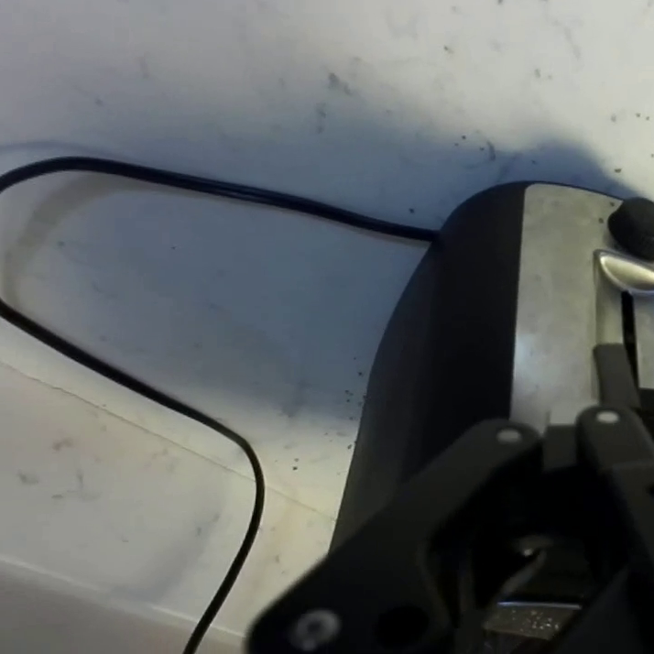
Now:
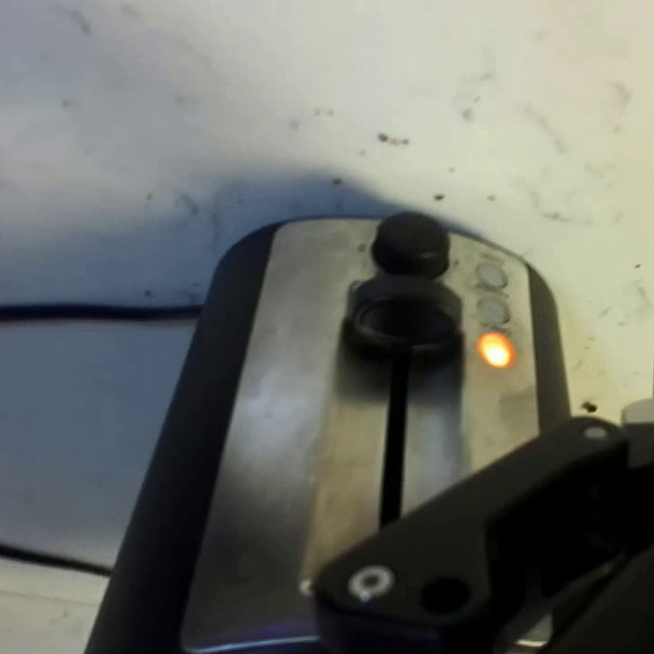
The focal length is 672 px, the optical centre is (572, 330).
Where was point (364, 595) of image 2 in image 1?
on the gripper
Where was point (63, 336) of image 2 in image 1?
[319, 224]
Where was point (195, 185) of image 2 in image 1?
[506, 140]
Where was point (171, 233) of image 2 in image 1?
[462, 170]
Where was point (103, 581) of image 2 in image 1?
[213, 433]
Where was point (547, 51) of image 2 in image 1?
out of view
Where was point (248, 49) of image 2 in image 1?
[616, 52]
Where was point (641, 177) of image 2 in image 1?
out of view
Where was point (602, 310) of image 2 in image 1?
out of view
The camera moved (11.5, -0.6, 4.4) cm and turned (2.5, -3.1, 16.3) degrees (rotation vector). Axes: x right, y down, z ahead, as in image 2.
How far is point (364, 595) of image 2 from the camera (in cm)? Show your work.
Same point in image 1: it moves with the camera, so can't triangulate
Depth by eye ~ 8.4 cm
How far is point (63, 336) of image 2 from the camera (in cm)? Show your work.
Same point in image 1: (319, 224)
Lens distortion: small
With the camera's turn undone = (319, 224) rotated by (-2.5, 3.1, -16.3) degrees = (345, 324)
Shift in x = 345 - 63 = 282 px
Pixels from centre = 345 - 572 = -227 px
Depth = (focal length * move right - pixels from centre * move ahead) / shift = (672 * 11.5 - (-227) * 4.4) / 282 = (7728 - (-998.8)) / 282 = 8726.8 / 282 = 30.9 cm
